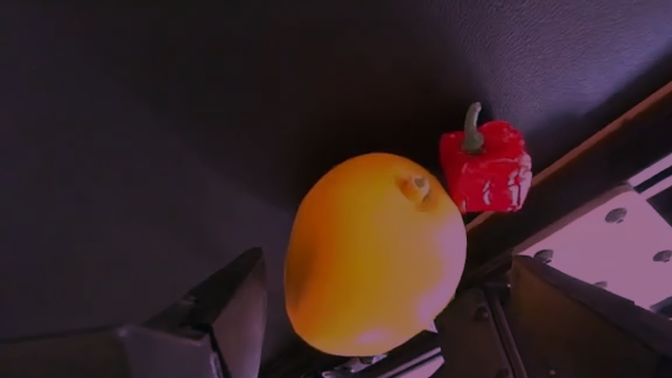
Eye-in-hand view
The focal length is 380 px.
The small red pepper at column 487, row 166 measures 0.024 m across.
